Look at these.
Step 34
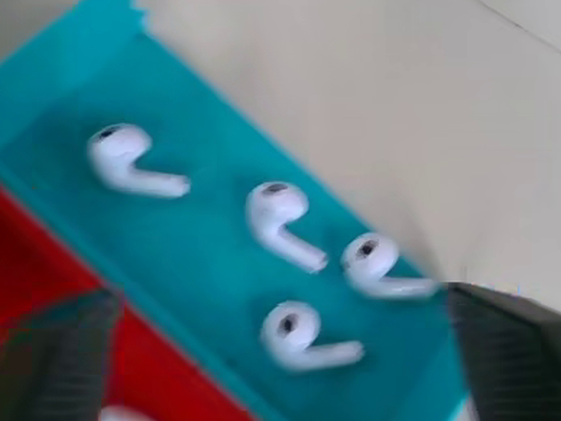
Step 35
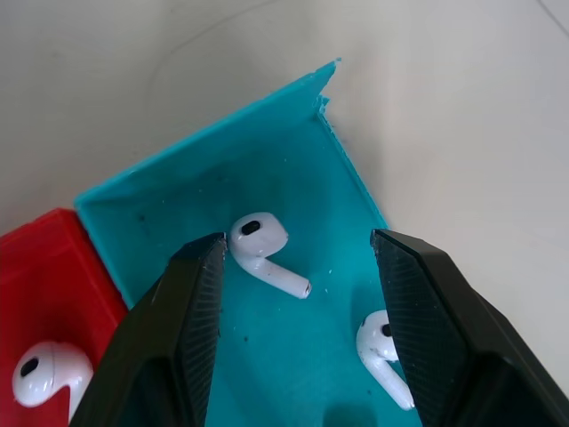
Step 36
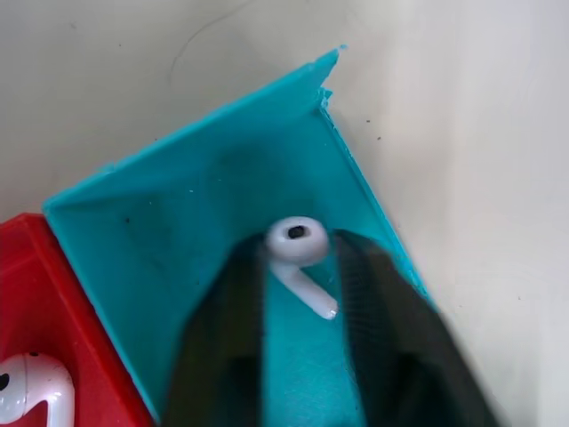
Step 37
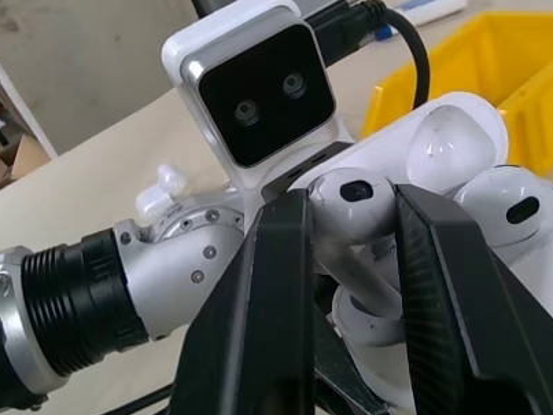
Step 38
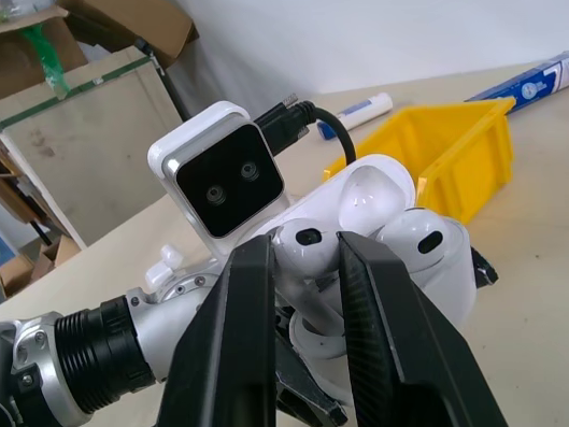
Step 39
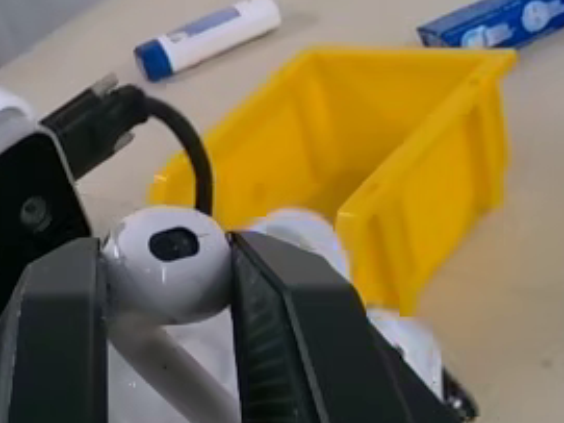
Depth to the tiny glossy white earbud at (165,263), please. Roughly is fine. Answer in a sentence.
It's roughly 0.10 metres from the lens.

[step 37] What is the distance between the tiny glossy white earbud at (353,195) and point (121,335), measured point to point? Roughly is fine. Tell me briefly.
Just about 0.17 metres.

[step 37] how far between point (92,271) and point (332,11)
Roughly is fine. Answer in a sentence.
That's roughly 0.15 metres.

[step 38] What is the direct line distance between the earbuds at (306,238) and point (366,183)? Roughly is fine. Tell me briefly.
About 0.03 metres, straight-line.

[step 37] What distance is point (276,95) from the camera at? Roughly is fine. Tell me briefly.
0.18 metres.

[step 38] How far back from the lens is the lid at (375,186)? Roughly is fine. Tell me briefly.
Around 0.12 metres.

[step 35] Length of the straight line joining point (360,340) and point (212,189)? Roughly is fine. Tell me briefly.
Estimated: 0.07 metres.

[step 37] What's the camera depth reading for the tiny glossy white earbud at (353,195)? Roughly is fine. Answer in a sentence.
It's about 0.10 metres away.

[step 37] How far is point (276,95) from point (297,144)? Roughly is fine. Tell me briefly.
0.02 metres

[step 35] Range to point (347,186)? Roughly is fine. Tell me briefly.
Around 0.12 metres.

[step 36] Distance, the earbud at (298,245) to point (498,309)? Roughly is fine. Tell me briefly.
Somewhere around 0.07 metres.

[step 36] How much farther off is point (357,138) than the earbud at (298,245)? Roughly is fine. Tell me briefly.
Close to 0.02 metres.

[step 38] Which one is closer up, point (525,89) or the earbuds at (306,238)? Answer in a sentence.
That's the earbuds at (306,238).

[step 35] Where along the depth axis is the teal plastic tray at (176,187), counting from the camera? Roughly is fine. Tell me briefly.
About 0.11 metres.

